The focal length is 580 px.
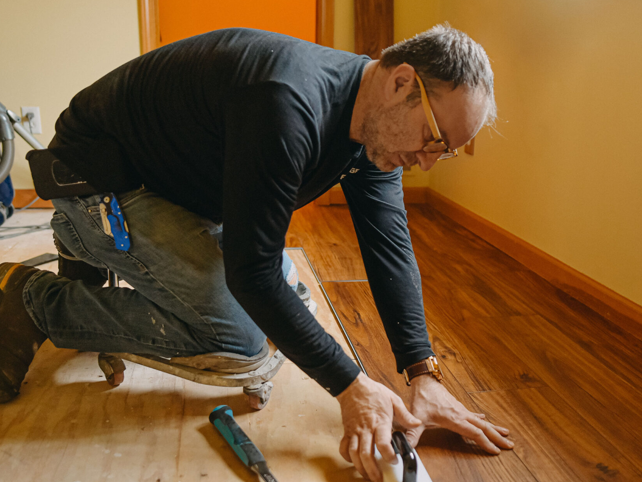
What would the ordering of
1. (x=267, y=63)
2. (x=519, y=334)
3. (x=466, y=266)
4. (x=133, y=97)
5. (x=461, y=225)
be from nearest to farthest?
(x=267, y=63) < (x=133, y=97) < (x=519, y=334) < (x=466, y=266) < (x=461, y=225)

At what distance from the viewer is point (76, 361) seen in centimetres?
158

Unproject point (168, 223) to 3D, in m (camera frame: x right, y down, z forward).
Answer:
(-0.32, -0.04, 1.27)

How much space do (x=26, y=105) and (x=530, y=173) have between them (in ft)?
8.91

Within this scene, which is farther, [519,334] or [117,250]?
[519,334]

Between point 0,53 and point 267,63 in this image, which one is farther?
point 0,53

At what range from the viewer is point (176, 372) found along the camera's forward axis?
1.28 m

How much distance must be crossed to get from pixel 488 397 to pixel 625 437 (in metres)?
0.32

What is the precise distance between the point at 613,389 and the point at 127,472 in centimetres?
114

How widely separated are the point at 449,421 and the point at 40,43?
312cm

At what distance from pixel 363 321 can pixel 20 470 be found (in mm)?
989

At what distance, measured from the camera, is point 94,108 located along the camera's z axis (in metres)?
1.28

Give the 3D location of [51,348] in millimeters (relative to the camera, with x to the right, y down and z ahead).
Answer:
(-721, 293, 1650)

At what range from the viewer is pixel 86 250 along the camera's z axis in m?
1.36

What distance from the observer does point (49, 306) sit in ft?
4.35

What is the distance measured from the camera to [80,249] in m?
1.36

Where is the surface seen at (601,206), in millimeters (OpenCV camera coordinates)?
(971, -120, 1911)

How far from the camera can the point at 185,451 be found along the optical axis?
3.84 feet

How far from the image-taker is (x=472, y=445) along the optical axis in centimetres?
117

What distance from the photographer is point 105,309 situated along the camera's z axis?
1302mm

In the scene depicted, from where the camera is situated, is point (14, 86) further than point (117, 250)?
Yes

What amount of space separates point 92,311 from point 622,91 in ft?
5.47

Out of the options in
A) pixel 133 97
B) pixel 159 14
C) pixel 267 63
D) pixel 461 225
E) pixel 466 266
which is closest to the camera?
pixel 267 63
